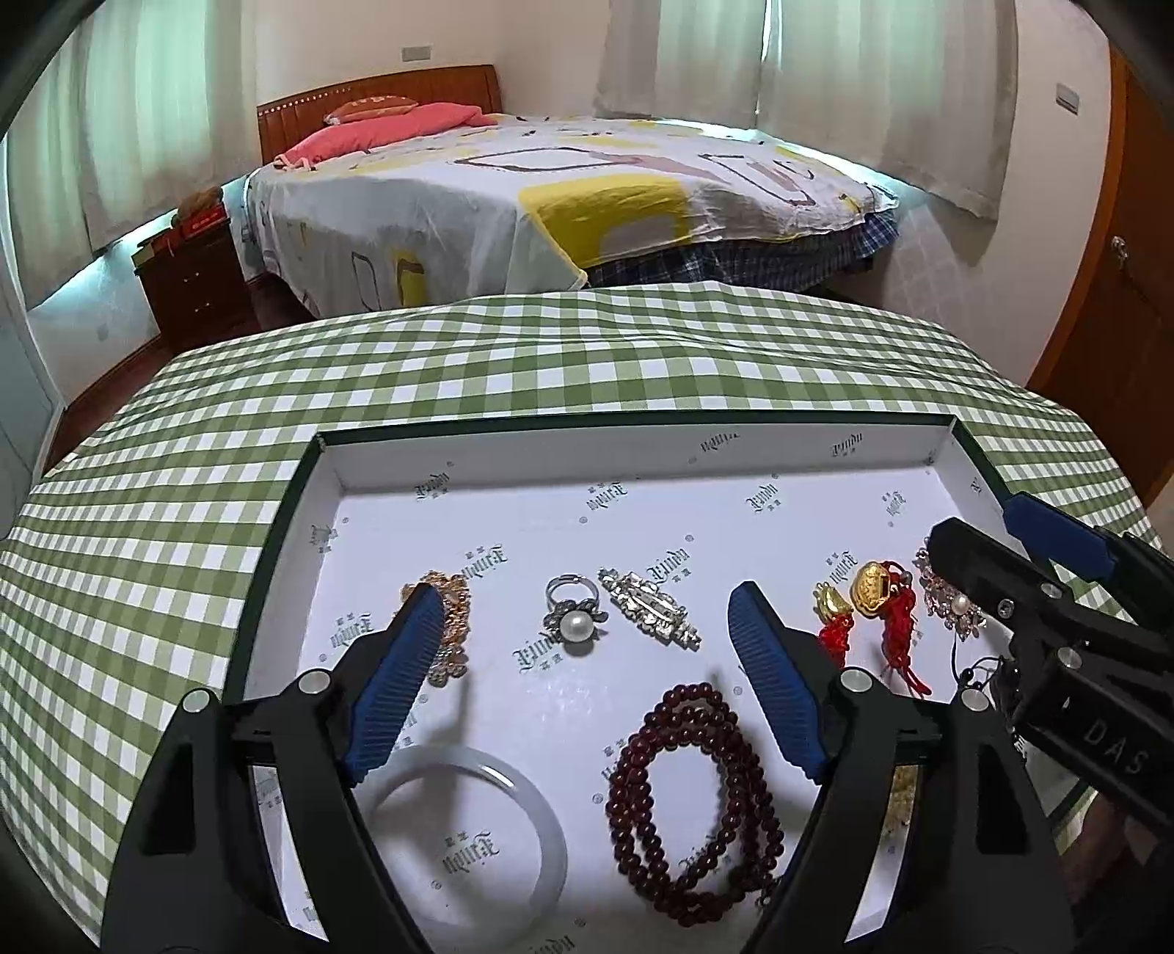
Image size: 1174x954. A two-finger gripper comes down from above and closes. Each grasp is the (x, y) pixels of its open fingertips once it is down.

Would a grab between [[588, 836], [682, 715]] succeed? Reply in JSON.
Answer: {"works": false, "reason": "misses"}

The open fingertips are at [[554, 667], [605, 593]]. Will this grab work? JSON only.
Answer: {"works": true}

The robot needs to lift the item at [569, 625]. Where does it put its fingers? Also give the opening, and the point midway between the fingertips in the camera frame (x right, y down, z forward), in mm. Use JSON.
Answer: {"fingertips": [[539, 680], [603, 576]], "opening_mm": 45, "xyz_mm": [-5, 52, 149]}

